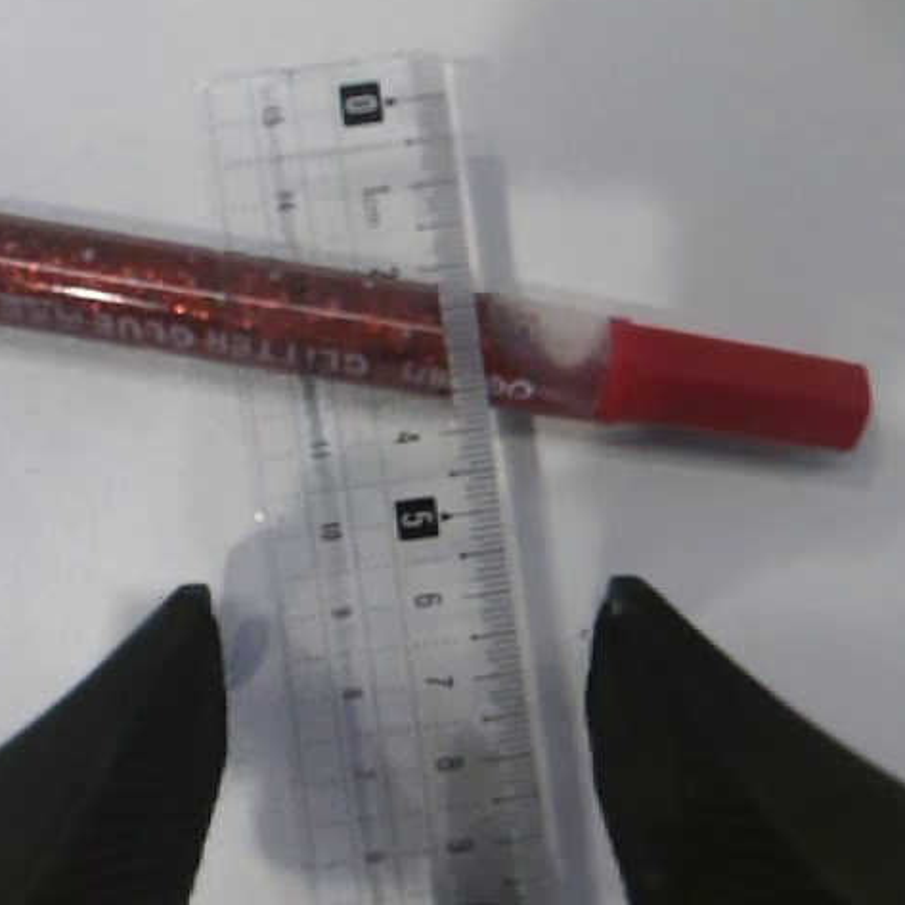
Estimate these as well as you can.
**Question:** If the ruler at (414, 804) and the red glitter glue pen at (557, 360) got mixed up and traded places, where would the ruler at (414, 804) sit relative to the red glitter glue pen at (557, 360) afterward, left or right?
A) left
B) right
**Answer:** B

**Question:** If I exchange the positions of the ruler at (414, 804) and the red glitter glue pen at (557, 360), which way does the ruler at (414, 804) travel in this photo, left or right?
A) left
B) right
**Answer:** B

